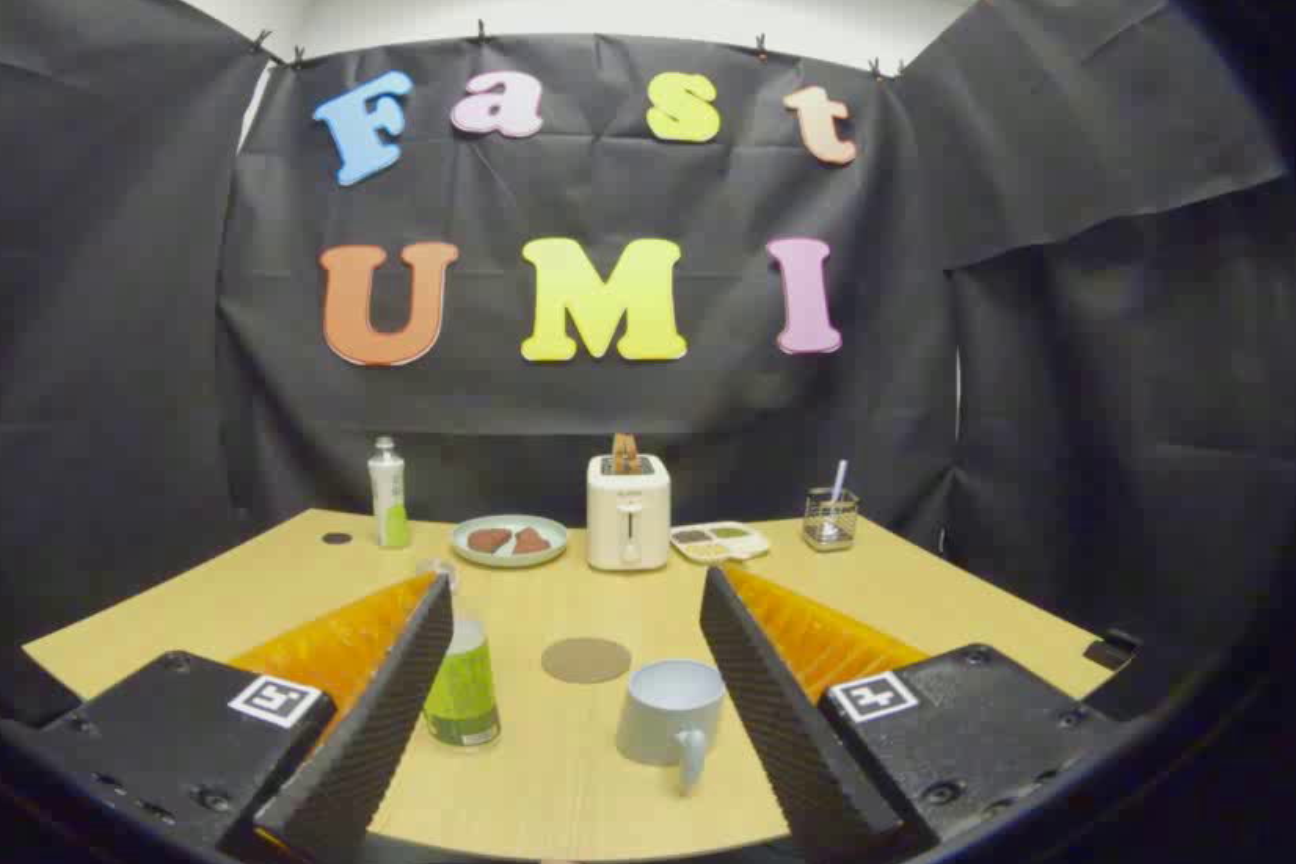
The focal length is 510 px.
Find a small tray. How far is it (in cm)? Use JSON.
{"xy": [720, 543], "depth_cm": 76.3}
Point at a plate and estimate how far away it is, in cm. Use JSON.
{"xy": [510, 541], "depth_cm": 79.3}
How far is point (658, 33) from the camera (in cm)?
108.7
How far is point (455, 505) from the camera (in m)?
1.01
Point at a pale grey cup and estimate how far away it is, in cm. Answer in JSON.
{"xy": [673, 715], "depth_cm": 25.5}
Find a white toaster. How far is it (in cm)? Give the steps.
Pixel: (628, 511)
Endpoints: (587, 512), (669, 512)
Apparent span = 669 - 587 = 82 px
Actual span ≈ 11.9 cm
Depth = focal length × actual span / apparent span = 510 × 11.9 / 82 = 74.0 cm
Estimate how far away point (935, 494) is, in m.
0.99
